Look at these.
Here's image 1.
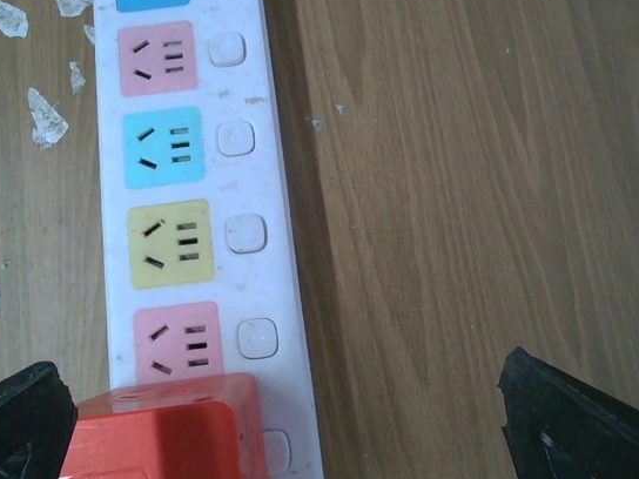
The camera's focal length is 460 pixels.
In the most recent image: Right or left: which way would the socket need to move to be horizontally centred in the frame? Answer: Right.
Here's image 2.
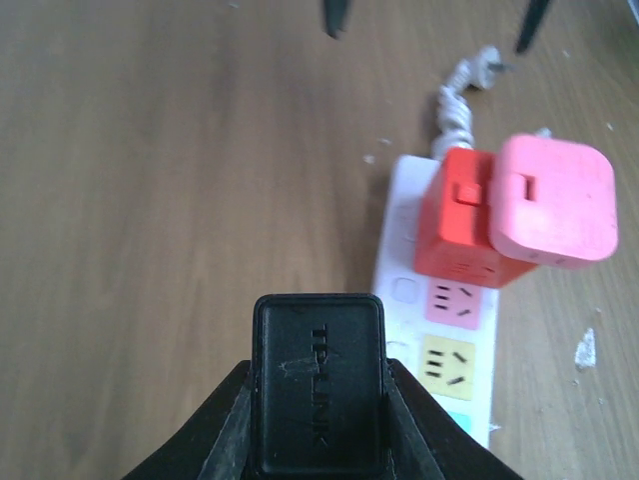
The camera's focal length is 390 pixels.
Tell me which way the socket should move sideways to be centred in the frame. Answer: Left.
